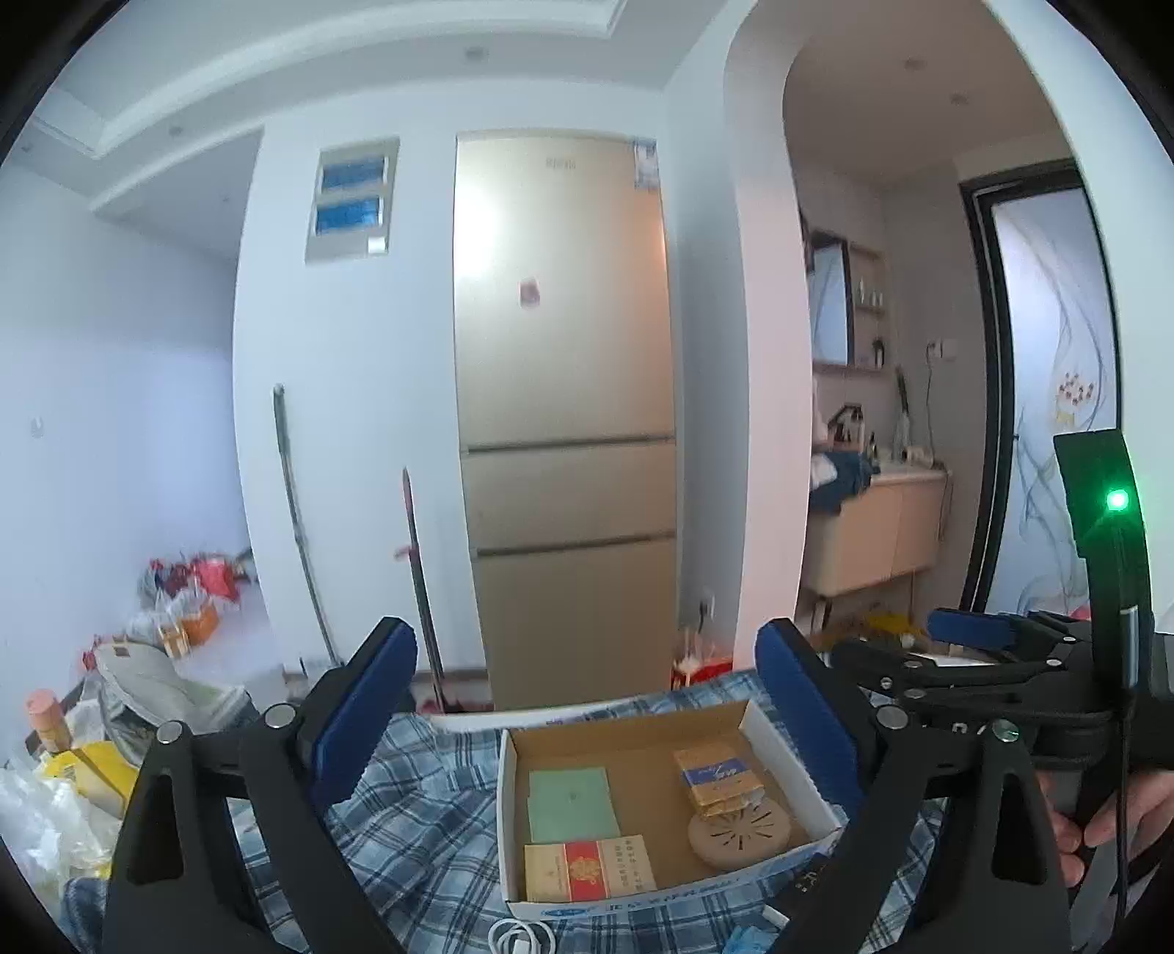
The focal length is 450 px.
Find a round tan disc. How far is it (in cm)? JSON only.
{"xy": [739, 839], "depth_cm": 25.3}
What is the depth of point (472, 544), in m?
1.049
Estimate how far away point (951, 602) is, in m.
1.523
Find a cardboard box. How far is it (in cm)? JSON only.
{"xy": [650, 793], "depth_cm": 32.8}
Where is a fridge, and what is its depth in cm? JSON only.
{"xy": [560, 273], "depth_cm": 96.1}
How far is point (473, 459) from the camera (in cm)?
101.1
